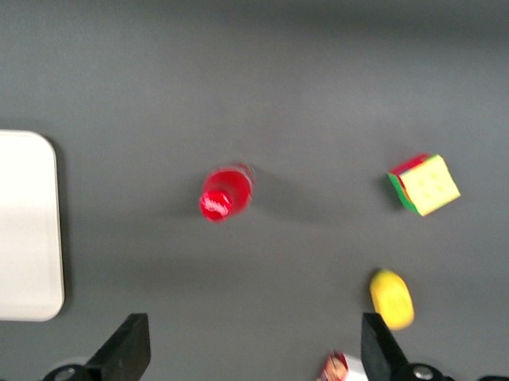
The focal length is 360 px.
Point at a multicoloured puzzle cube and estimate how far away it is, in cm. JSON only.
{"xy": [423, 182], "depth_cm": 45.0}
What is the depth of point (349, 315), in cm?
53.6
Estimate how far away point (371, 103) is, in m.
0.487
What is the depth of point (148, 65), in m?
0.471
